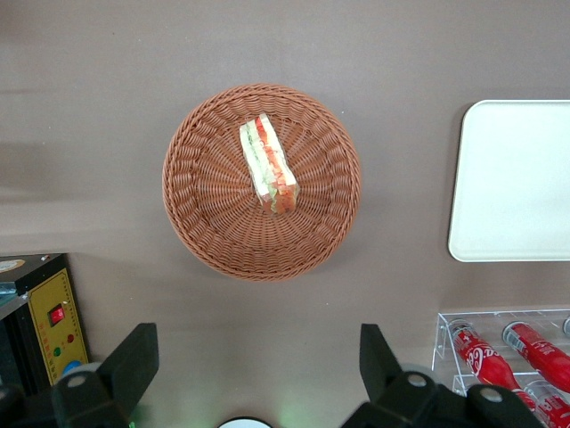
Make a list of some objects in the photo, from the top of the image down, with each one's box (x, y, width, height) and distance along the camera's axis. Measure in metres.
- brown wicker basket: [163, 84, 198, 197], 0.561 m
- white tray: [448, 101, 122, 161], 0.576 m
- wrapped sandwich: [240, 113, 59, 101], 0.441 m
- clear plastic bin: [432, 309, 138, 87], 0.650 m
- red soda bottle: [450, 319, 85, 91], 0.530 m
- red soda bottle: [502, 322, 68, 70], 0.539 m

